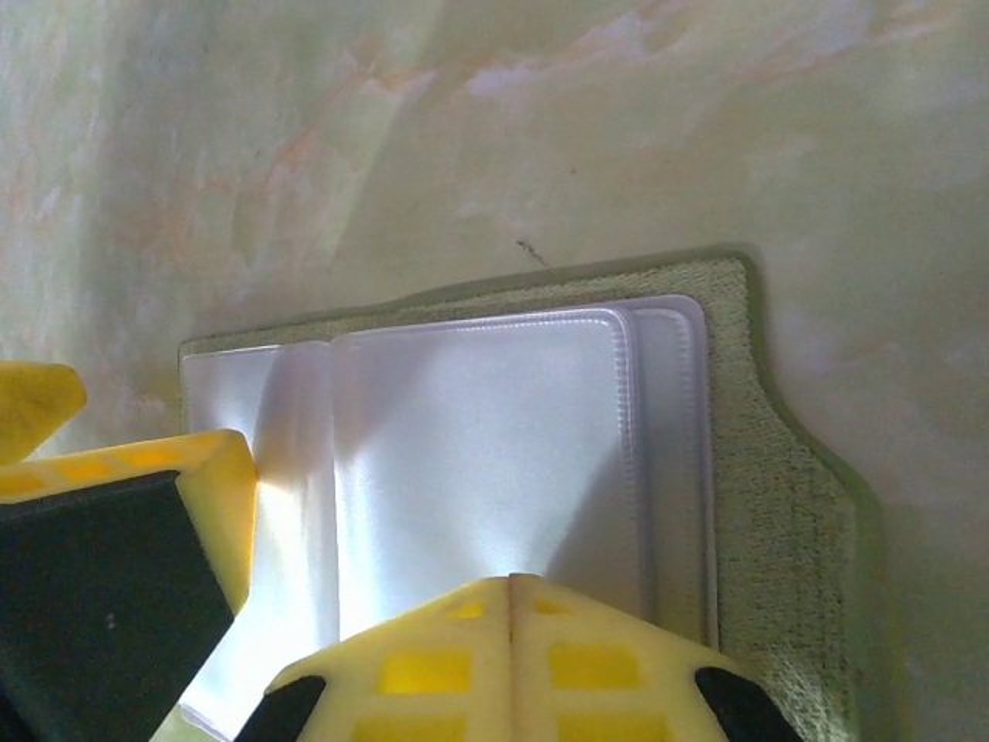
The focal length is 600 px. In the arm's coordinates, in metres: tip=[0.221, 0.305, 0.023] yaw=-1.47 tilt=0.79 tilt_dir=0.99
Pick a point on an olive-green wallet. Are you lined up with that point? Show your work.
Olive-green wallet: pixel (788, 526)
Where the gripper would land if lowered vertically: (548, 589)
Error right in the picture ~ 0.038 m
Error up in the picture ~ 0.015 m
Picture right, in the arm's axes = (cos(yaw), sin(yaw)) = (cos(-1.47), sin(-1.47)) = (0.101, -0.995)
Picture up, in the arm's axes = (-sin(yaw), cos(yaw)) = (0.995, 0.101)
Move = error right * picture right + error up * picture up = 0.038 * (0.101, -0.995) + 0.015 * (0.995, 0.101) = (0.019, -0.036) m
Target = tip + move = (0.221, 0.305) + (0.019, -0.036) = (0.240, 0.269) m
Length of the move = sqrt(0.019**2 + (-0.036)**2) = 0.041 m
Lined up (within 0.02 m)? 0.041 >= 0.02, so no
